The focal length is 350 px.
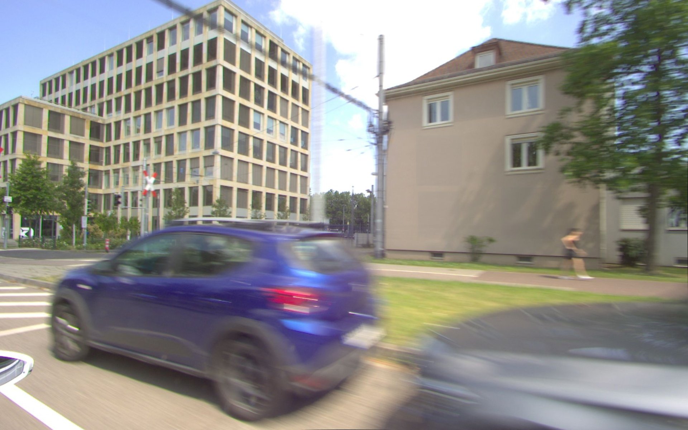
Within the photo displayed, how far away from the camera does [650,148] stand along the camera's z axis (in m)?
13.2

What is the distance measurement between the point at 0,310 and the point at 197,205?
140ft

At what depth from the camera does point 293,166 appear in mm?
58268

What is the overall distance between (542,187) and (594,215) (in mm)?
2571

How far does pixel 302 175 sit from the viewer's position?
198 ft

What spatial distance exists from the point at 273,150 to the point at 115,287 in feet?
172

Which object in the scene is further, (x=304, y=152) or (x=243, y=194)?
(x=304, y=152)

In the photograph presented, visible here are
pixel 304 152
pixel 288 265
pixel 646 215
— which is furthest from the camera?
pixel 304 152

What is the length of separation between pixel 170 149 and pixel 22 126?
807 inches

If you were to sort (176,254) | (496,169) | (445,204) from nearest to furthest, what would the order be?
(176,254) → (496,169) → (445,204)

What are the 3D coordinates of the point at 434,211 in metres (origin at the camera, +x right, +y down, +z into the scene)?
(5.39, -0.56, 21.12)

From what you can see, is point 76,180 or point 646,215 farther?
point 76,180

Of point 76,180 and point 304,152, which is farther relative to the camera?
point 304,152

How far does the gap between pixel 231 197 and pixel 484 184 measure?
117 feet

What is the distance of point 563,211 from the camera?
1744 centimetres

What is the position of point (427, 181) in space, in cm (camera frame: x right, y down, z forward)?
(493, -227, 2096)

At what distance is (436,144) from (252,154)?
34.7 metres

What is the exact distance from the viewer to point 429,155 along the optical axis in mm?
23796

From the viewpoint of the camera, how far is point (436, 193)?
2066 centimetres

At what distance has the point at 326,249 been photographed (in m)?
3.20

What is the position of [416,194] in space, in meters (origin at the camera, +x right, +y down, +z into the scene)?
(4.33, -1.56, 21.27)

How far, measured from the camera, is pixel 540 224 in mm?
18035

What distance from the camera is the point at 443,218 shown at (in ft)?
68.5
